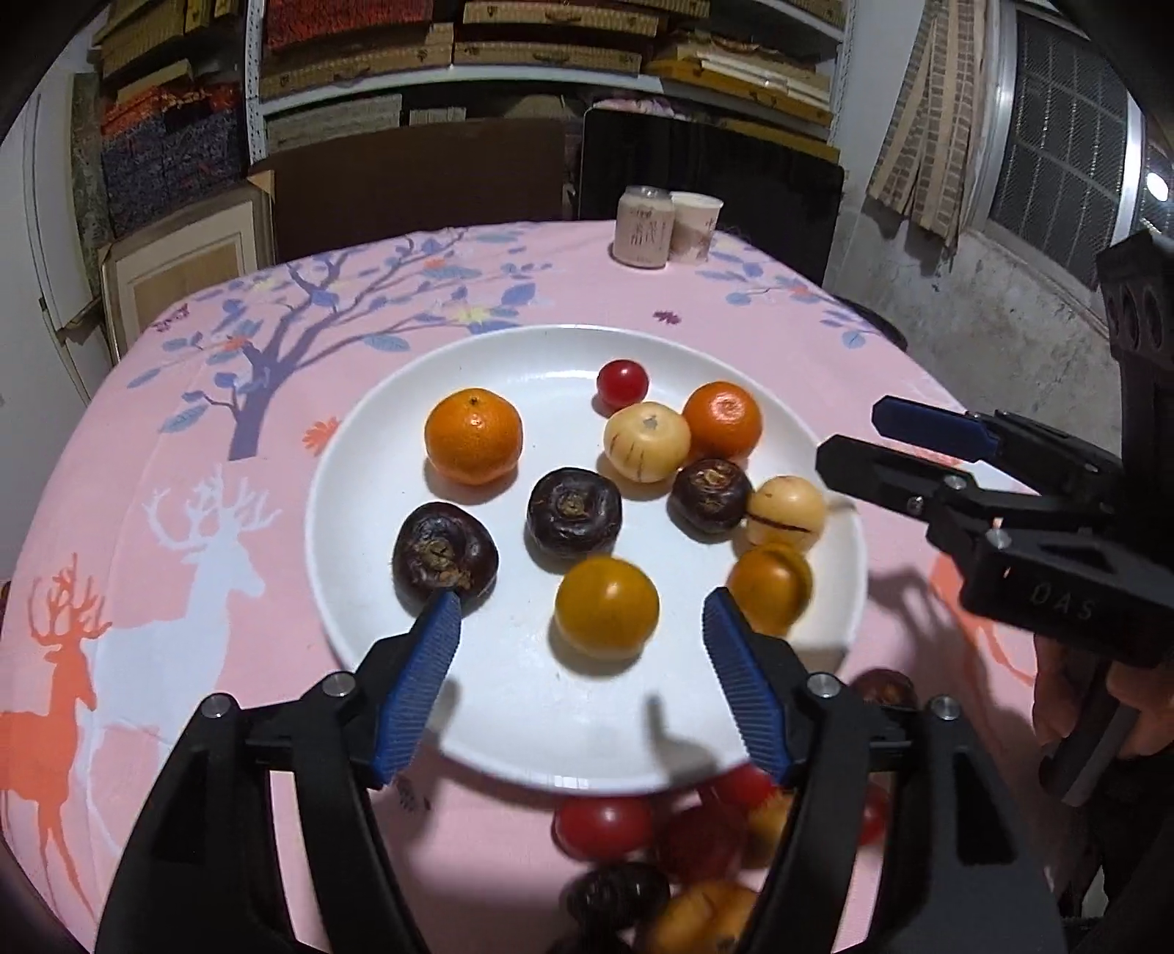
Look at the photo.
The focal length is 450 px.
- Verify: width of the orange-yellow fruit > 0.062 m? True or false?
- false
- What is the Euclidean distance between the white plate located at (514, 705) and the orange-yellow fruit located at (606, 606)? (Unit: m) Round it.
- Just about 0.05 m.
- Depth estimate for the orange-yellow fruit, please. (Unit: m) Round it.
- About 0.15 m from the camera.
